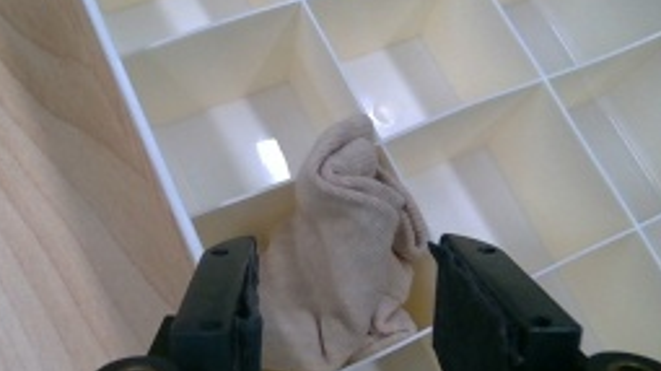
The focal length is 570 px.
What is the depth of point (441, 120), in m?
0.191
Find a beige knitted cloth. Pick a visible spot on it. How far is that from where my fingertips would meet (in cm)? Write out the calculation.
Where the fingertips would meet: pixel (344, 274), depth ≈ 11.2 cm
Beige knitted cloth: pixel (343, 247), depth ≈ 15.5 cm
Ahead = object depth - fingertip depth = 15.5 - 11.2 = 4.3 cm
Right of the fingertips ≈ 0.3 cm
Down from the fingertips ≈ -0.5 cm
Distance = sqrt(ahead^2 + right^2 + down^2) = sqrt(4.3^2 + 0.3^2 + (-0.5)^2) = 4.3 cm
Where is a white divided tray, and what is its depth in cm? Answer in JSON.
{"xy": [597, 79], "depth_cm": 21.5}
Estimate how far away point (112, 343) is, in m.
0.197
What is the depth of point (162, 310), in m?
0.202
